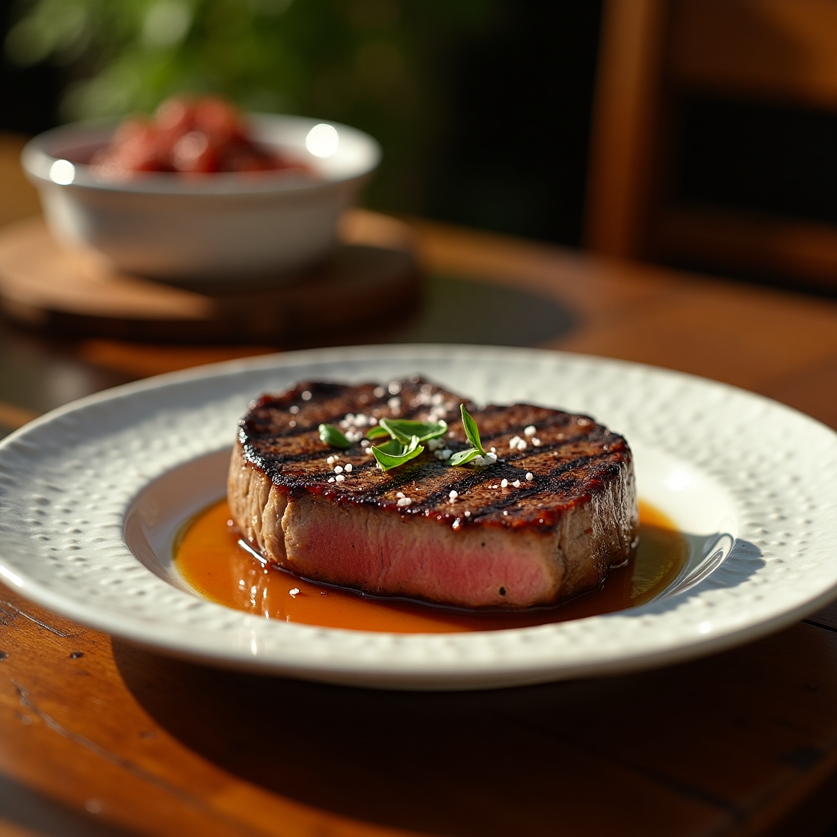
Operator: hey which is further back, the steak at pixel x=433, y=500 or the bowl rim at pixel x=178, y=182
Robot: The bowl rim.
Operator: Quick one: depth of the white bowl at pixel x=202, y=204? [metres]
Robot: Roughly 0.710 m.
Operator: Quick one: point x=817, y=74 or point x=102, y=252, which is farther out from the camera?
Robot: Point x=817, y=74.
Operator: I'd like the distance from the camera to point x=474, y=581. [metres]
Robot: Roughly 0.478 m.
